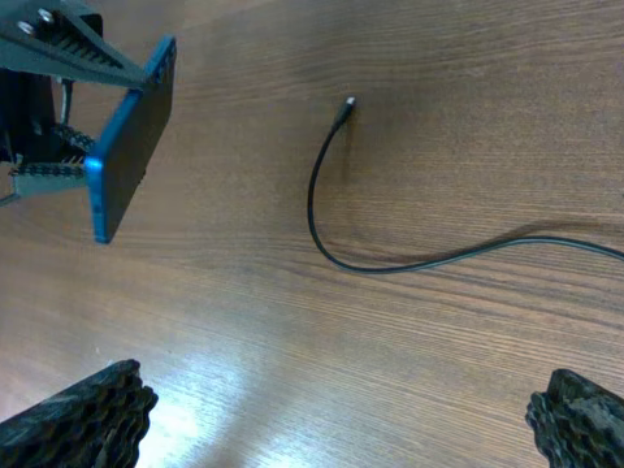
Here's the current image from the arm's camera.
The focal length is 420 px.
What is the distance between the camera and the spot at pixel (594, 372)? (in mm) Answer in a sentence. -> From the lens, the spot at pixel (594, 372) is about 240 mm away.
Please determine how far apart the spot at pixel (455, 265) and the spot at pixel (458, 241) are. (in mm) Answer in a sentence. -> From the spot at pixel (455, 265) to the spot at pixel (458, 241) it is 18 mm.
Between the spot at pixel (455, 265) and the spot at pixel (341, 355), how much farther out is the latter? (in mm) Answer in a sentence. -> The spot at pixel (341, 355) sits deeper in the scene than the spot at pixel (455, 265), by 48 mm.
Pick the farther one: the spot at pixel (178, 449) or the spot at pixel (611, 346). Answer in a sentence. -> In terms of distance to the camera, between the spot at pixel (178, 449) and the spot at pixel (611, 346) the larger belongs to the spot at pixel (178, 449).
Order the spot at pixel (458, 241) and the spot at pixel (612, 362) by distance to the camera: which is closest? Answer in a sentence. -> Of the two, the spot at pixel (458, 241) and the spot at pixel (612, 362), the one nearest the camera is the spot at pixel (612, 362).
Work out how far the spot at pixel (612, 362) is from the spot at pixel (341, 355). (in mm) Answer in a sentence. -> From the spot at pixel (612, 362) to the spot at pixel (341, 355) it is 191 mm.
